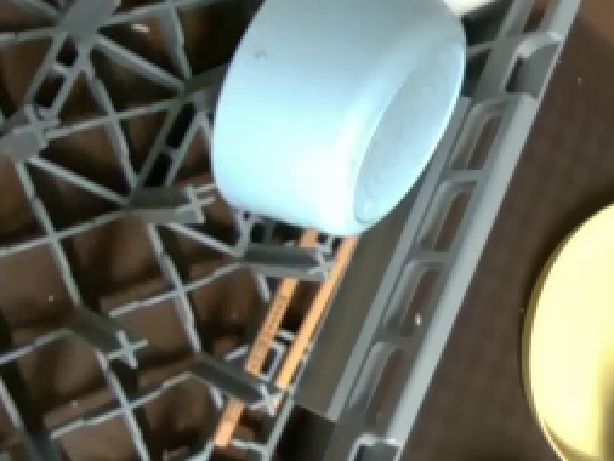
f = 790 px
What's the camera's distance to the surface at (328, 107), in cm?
Around 27.3 cm.
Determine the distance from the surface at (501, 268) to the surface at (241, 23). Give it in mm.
Approximately 190 mm.
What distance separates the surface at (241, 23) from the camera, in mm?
Its depth is about 376 mm.
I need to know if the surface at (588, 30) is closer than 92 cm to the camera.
yes
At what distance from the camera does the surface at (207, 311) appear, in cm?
Its depth is about 37.5 cm.
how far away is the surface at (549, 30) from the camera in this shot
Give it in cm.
The camera is 34.0 cm from the surface at (549, 30).
